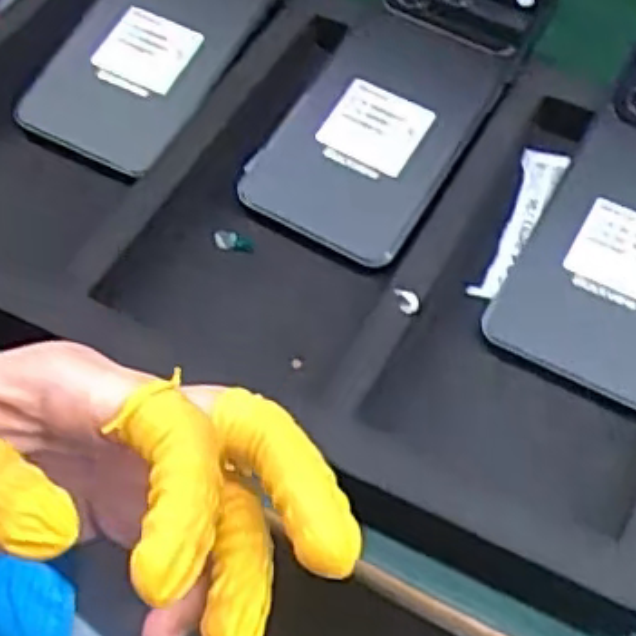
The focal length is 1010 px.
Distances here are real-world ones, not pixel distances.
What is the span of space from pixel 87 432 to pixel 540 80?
280mm

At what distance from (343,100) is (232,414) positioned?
198mm

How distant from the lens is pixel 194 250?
1.421 ft

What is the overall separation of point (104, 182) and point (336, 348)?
0.473 ft

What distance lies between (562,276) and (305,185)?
0.384ft

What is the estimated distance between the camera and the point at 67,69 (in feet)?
1.55

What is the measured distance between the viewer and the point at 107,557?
0.61 meters

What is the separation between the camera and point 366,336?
0.38 metres

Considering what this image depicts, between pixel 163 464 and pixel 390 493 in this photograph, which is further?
pixel 390 493

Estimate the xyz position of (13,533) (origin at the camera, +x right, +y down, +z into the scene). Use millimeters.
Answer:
(-73, 52, 245)

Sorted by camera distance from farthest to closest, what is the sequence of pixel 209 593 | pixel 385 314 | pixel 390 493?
pixel 385 314
pixel 390 493
pixel 209 593

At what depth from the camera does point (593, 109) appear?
450mm

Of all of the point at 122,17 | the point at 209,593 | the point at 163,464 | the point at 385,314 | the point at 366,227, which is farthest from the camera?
the point at 122,17

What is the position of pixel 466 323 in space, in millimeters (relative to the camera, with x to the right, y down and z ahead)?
(60, 2, 405)

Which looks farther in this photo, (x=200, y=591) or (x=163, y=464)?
(x=200, y=591)

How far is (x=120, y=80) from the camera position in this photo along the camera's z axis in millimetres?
469

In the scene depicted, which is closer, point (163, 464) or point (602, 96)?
point (163, 464)

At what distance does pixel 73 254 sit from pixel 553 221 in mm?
199

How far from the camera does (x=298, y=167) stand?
443 millimetres

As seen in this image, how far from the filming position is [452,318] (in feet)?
1.33

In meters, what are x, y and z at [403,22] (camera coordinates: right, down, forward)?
(0.039, -0.136, 0.465)

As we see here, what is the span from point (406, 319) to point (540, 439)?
0.07 meters

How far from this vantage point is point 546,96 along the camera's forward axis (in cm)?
45.2
